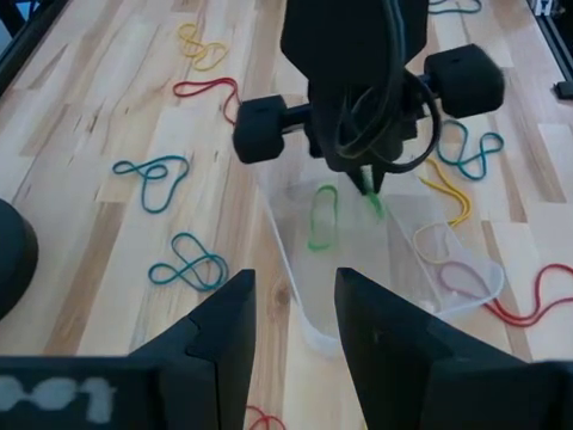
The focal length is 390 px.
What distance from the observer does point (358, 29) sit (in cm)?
17.0

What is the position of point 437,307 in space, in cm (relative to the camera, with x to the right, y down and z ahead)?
(12.8, 7.9, 33.5)

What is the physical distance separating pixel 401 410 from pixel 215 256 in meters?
0.304

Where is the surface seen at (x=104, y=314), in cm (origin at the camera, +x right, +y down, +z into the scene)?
(-16.0, 8.8, 32.8)

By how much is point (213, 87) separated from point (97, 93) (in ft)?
0.499

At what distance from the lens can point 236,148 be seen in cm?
29.4

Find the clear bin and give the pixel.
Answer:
(404,281)

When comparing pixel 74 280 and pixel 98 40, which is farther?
pixel 98 40

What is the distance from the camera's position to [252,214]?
0.388m

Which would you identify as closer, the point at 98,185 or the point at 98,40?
the point at 98,185

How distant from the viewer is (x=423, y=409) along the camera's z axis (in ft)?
0.205

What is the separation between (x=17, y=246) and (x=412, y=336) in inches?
15.03

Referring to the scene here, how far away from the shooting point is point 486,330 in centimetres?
32.5

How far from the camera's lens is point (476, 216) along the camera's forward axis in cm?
38.7

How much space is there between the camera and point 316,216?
0.386 metres

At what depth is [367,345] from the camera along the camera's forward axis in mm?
83

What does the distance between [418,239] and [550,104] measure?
26.6 cm

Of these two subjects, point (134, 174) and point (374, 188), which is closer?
point (374, 188)
